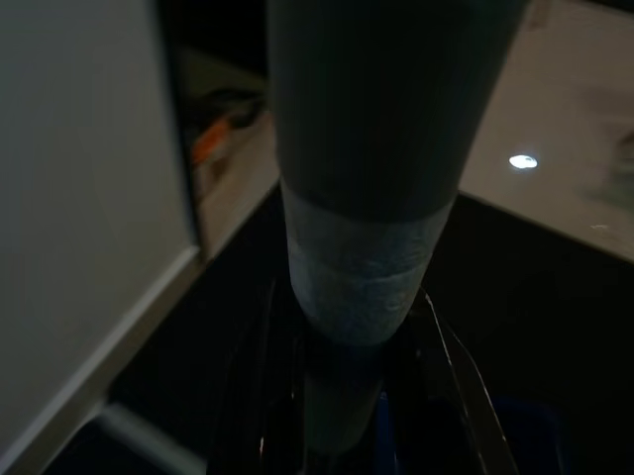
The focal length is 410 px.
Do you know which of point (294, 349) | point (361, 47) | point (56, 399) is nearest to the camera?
point (361, 47)

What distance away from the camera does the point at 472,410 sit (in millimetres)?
64

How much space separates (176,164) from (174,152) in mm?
27

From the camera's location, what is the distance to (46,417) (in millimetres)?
612

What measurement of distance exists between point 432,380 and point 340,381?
0.02 metres

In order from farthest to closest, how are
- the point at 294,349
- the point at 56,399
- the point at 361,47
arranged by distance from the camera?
the point at 56,399 > the point at 294,349 > the point at 361,47

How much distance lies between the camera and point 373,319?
6.8 centimetres

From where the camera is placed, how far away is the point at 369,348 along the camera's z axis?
7.5 centimetres

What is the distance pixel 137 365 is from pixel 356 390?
2.556ft

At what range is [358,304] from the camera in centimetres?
6.5

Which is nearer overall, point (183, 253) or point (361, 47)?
point (361, 47)

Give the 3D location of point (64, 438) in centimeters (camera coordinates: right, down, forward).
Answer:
(-42.8, 33.7, 67.2)

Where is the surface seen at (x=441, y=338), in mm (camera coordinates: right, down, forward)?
(22, 18, 73)

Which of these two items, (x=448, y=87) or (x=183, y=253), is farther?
(x=183, y=253)

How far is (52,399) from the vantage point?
0.61m

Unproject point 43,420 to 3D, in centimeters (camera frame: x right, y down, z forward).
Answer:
(-42.2, 27.7, 61.0)

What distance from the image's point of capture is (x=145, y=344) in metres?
0.77

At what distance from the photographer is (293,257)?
69 millimetres

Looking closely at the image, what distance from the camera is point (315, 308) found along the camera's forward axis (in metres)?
0.07

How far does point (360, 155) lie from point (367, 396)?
60 millimetres

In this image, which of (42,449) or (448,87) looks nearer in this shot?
(448,87)

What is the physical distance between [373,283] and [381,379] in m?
0.04

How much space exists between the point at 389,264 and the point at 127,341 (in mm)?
782
